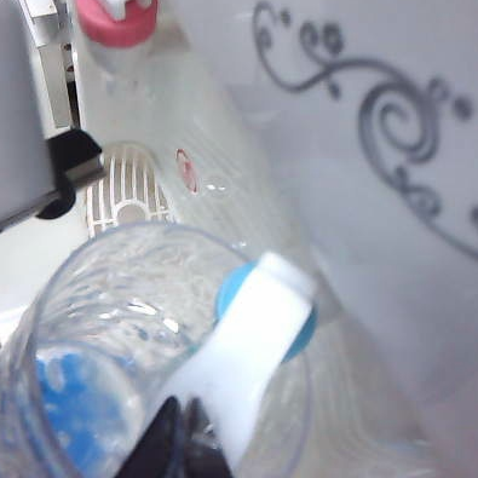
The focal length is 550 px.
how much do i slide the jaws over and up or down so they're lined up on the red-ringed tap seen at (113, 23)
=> Shift it 1.1 inches left and 1.4 inches up.
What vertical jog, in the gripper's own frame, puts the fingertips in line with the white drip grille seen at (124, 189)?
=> The up/down move of the end effector in its own frame that lines it up with the white drip grille seen at (124, 189) is 4.3 inches down.
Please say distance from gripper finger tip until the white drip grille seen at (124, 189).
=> Close to 10.8 inches.
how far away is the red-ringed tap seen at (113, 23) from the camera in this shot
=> The camera is 6.5 inches from the red-ringed tap seen at (113, 23).
